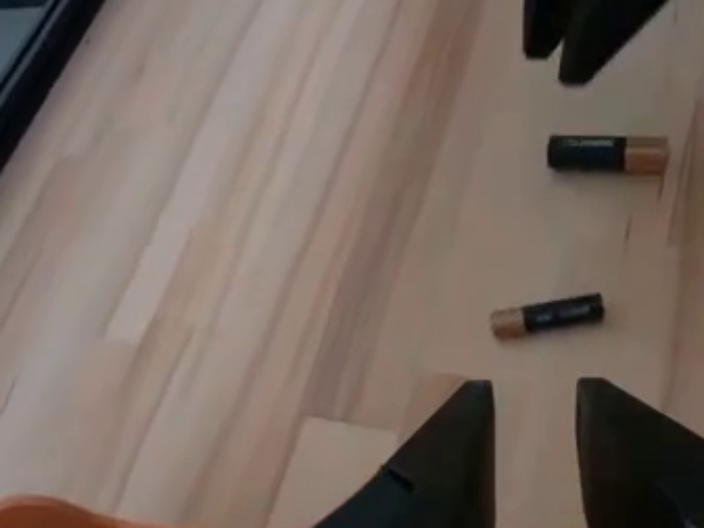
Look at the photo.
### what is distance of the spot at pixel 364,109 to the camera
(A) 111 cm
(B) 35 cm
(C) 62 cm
B

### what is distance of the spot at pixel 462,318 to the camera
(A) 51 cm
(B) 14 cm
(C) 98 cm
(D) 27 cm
D

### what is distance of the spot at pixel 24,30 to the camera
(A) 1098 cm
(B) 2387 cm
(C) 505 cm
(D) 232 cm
D

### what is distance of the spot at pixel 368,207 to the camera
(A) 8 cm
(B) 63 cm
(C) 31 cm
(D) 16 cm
C

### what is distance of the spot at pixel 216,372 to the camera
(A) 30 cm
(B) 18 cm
A

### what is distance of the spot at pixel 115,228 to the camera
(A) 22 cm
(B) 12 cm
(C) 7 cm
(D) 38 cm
D

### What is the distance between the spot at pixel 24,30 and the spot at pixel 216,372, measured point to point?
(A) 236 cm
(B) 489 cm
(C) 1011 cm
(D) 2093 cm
A

